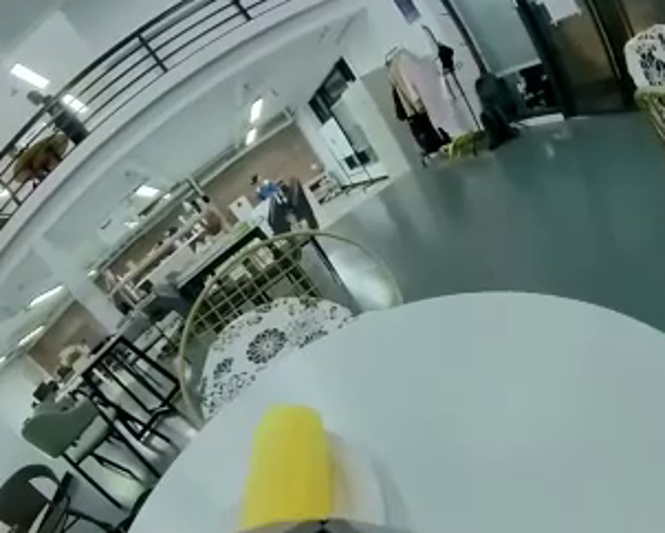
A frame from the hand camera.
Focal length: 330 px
Which one's nearer, the spot at pixel <318, 115> or the corn at <285, 465>? Tell me briefly.
The corn at <285, 465> is the nearer one.
Which one is deeper in the image, the spot at pixel <549, 507> or the spot at pixel <423, 421>? Tell me briefly.
The spot at pixel <423, 421> lies farther out.
From this vantage point, how far off is the spot at pixel <148, 150>? Tell me briefly.
Depth: 4166 millimeters.
The corn at <285, 465> from the spot at pixel <366, 80>, distance? Tell me briefly.
The distance is about 5222 millimeters.
What is the depth value of the spot at pixel <285, 485>? Tell me briefly.
That's 144 millimeters.
Estimate the true distance between the spot at pixel <256, 309> and the spot at pixel <148, 150>. Tell me briefly.
4323 millimeters or so.
When you look at this photo, can you tell me which of the two, the spot at pixel <256, 309> or the spot at pixel <366, 80>, is positioned farther away from the camera that took it? Tell me briefly.
It would be the spot at pixel <366, 80>.
